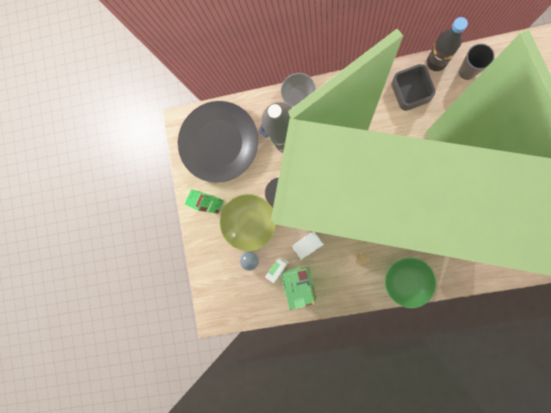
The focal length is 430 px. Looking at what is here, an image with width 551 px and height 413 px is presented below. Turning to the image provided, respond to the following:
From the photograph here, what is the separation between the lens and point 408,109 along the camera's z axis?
1246mm

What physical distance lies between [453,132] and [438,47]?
25.7 cm

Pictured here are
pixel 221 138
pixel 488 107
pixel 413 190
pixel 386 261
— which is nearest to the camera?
pixel 413 190

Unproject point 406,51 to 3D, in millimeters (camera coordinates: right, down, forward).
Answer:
(536, -634, 1759)

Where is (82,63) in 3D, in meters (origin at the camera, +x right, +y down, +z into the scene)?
(-0.971, -0.720, 2.166)

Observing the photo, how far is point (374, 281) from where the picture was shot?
1.240 m

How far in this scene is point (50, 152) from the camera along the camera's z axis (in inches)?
85.06

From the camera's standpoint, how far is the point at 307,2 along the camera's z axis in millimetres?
1254

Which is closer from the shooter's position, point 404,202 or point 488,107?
point 404,202

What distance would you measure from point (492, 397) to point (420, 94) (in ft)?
2.677

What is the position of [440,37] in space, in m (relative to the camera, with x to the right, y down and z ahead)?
(0.425, -0.436, 1.111)

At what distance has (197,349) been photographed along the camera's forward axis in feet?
6.590

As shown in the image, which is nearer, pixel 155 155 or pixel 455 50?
pixel 455 50

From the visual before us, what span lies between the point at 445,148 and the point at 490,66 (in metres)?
0.229

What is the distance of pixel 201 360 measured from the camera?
200.3 centimetres

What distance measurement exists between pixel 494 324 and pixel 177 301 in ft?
4.429

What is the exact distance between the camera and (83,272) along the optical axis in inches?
82.75

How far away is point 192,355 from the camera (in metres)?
2.010

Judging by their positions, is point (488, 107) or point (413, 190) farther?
point (488, 107)

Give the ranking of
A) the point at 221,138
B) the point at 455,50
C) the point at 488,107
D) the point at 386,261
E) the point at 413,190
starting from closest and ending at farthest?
the point at 413,190
the point at 488,107
the point at 455,50
the point at 386,261
the point at 221,138

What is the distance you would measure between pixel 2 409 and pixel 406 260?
211.3 cm

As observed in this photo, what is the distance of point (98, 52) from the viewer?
7.079ft

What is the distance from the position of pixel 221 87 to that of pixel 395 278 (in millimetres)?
1060
